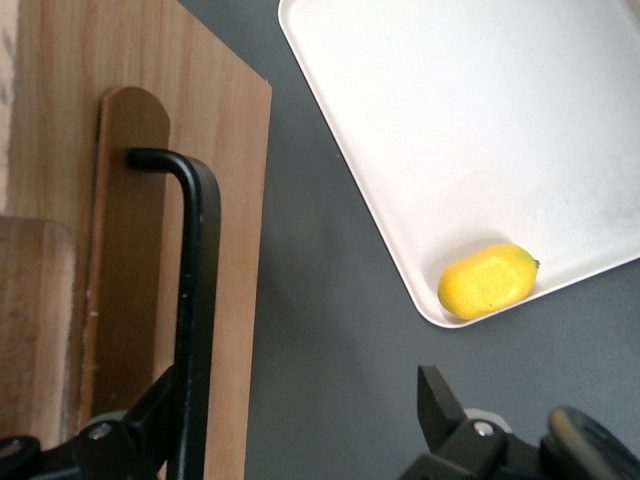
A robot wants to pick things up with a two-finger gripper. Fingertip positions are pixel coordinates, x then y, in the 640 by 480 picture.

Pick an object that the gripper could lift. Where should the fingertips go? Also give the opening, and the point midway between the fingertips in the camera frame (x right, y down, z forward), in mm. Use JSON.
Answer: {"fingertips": [[466, 241], [505, 316]], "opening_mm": 72, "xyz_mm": [141, 33, 336]}

